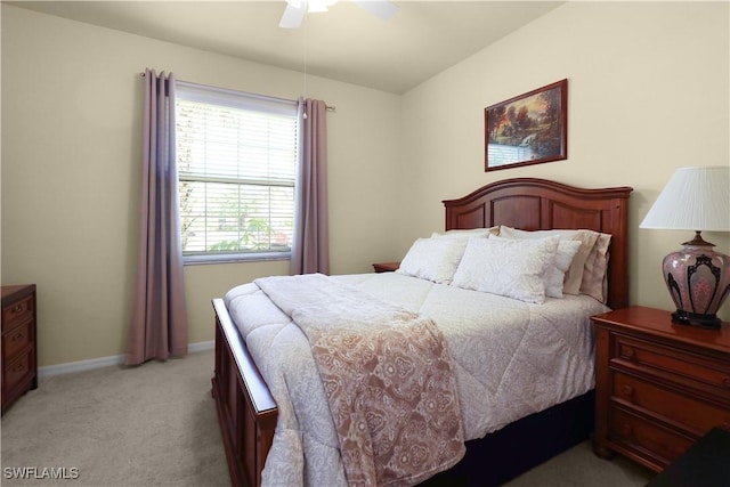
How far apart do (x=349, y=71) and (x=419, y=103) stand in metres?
0.83

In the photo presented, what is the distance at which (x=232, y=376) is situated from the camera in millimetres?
1743

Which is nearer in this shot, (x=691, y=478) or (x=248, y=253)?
(x=691, y=478)

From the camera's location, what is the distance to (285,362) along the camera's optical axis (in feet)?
3.72

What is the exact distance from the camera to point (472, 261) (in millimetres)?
2217

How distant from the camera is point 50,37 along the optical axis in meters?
2.61

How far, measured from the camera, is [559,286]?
195 cm

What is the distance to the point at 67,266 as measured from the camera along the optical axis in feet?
8.91

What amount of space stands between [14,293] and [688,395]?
11.8 ft

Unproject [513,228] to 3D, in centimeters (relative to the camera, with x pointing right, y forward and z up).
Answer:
(113, 269, 11)

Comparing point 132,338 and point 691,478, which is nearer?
point 691,478

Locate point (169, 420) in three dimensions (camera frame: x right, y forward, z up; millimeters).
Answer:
(-1136, 2059, -1027)

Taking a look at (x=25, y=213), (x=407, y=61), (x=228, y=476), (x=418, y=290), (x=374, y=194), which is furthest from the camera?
(x=374, y=194)

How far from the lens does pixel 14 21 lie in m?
2.51

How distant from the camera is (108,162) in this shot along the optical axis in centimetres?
281

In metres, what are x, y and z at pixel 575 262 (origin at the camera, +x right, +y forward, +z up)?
(1.22, 2.05, -0.11)

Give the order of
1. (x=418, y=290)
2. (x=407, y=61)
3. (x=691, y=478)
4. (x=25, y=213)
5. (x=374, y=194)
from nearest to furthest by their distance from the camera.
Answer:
(x=691, y=478) → (x=418, y=290) → (x=25, y=213) → (x=407, y=61) → (x=374, y=194)

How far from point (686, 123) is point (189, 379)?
3473mm

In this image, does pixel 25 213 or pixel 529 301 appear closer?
pixel 529 301

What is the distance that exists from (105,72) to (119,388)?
2391 mm

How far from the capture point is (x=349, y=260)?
3.88 meters

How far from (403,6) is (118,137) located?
240 cm

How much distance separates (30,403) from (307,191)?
2.51m
